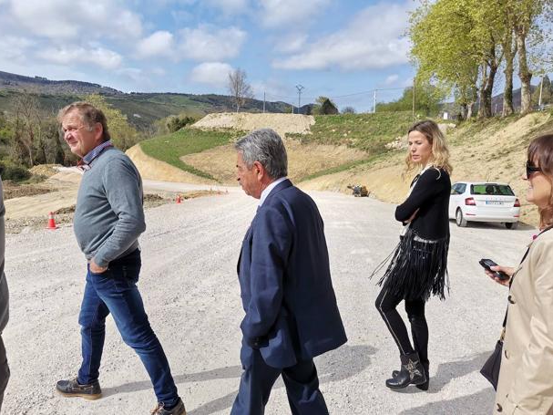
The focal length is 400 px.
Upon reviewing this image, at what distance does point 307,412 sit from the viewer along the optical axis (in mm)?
2160

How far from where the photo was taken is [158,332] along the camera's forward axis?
426 centimetres

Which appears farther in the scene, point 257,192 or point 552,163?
point 257,192

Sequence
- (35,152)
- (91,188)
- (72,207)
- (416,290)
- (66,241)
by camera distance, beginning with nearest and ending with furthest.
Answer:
(91,188) < (416,290) < (66,241) < (72,207) < (35,152)

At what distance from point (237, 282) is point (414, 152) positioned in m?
3.68

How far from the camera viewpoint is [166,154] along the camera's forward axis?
49737mm

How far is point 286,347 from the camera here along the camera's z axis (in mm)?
2009

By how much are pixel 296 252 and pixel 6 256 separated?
7.35 meters

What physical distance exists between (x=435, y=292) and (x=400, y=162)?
2597 centimetres

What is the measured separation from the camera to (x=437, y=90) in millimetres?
34083

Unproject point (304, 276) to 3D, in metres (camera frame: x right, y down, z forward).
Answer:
(0.14, 0.35, 2.06)

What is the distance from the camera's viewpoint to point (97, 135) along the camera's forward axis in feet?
9.04

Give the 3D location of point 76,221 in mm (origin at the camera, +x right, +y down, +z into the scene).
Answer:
(-1384, 95, 2766)

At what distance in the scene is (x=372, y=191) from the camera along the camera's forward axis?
24.9 metres

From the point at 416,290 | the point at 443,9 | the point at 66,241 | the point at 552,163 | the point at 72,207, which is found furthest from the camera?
the point at 443,9

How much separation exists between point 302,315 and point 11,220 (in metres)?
12.9

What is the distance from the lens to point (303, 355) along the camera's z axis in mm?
2057

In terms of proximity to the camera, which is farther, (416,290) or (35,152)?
(35,152)

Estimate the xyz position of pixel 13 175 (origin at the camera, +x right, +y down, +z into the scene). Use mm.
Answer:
(-24384, -2948, 36850)

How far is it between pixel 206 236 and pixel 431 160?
707 cm

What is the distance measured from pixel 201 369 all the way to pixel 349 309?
2144 mm

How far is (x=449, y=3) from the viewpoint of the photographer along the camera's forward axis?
2566 centimetres

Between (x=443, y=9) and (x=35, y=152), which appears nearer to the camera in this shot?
(x=443, y=9)
